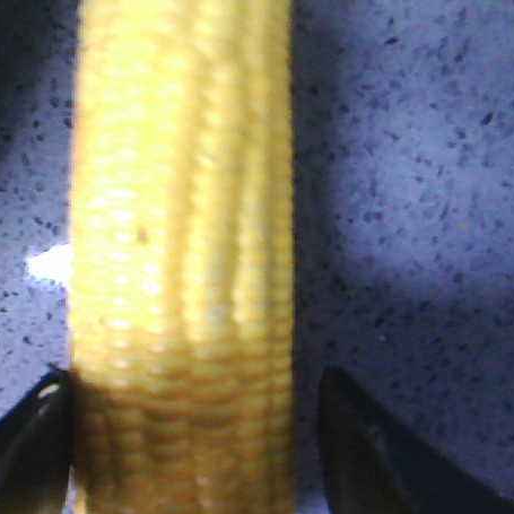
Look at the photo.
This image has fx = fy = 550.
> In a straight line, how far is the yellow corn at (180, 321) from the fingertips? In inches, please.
about 1.3 in
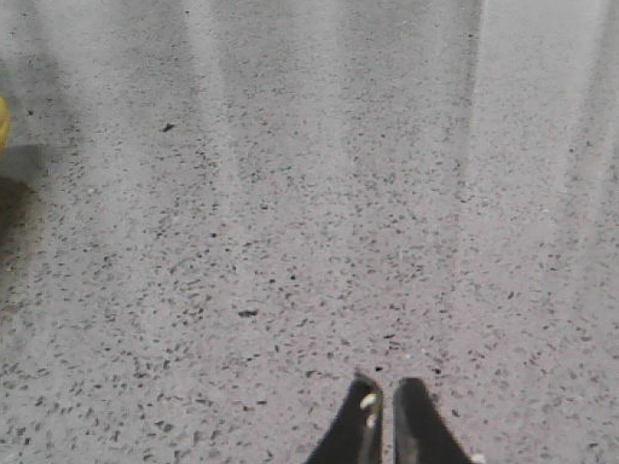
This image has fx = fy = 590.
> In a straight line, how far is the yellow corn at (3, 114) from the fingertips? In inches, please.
about 9.6 in
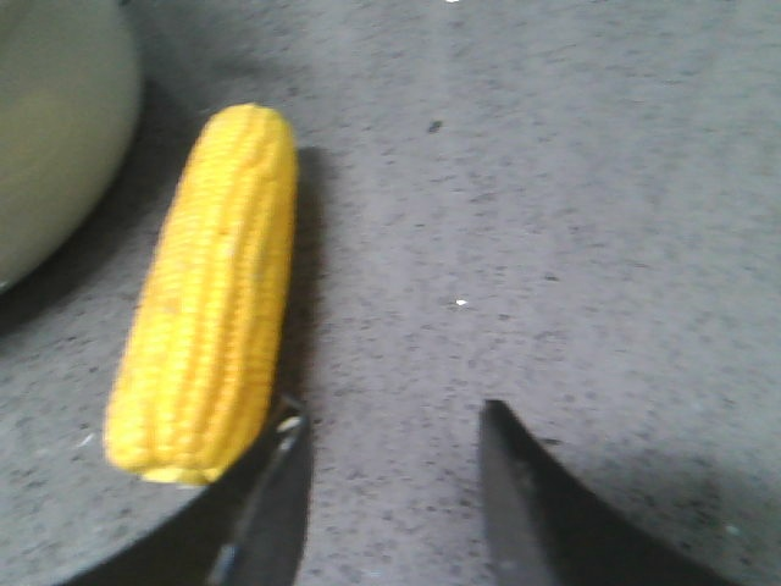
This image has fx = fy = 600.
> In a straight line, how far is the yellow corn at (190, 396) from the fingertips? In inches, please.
about 3.8 in
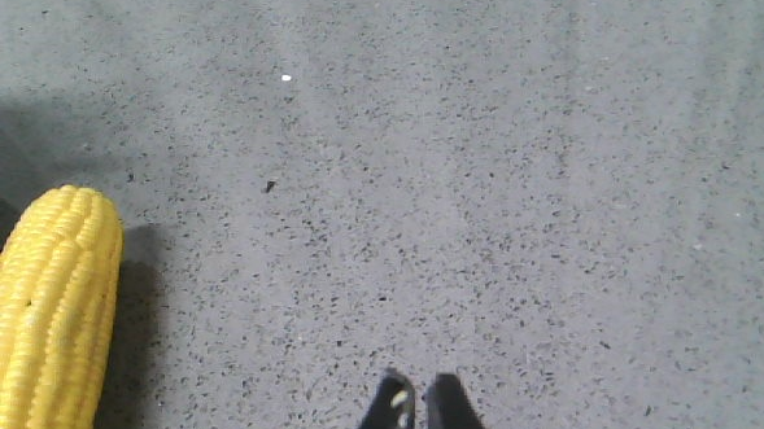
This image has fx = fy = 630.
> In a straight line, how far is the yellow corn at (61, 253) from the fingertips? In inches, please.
about 7.5 in
